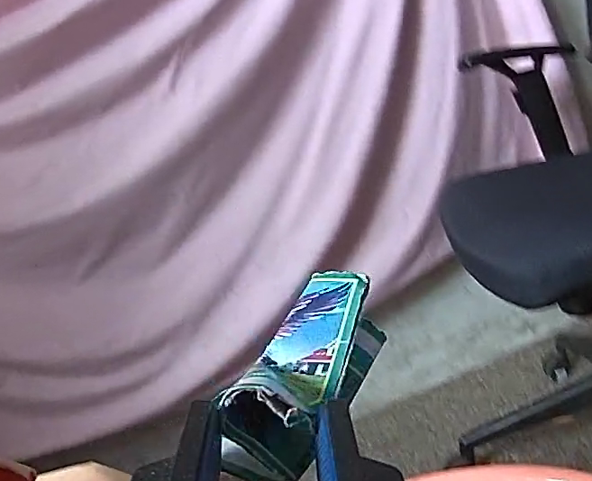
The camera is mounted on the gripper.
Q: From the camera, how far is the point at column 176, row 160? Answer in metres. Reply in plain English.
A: The point at column 176, row 160 lies at roughly 1.029 metres from the camera.
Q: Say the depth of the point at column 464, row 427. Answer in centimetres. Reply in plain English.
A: The distance between the lens and the point at column 464, row 427 is 110.2 centimetres.
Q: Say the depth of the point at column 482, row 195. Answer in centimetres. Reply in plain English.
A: From the viewpoint of this photo, the point at column 482, row 195 is 84.6 centimetres away.
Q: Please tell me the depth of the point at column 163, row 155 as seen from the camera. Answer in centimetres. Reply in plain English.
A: Measured from the camera, the point at column 163, row 155 is 102.1 centimetres away.
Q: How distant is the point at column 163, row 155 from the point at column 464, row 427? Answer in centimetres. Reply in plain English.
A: A string stretched from the point at column 464, row 427 to the point at column 163, row 155 would measure 83.3 centimetres.
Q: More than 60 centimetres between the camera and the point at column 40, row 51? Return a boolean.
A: True
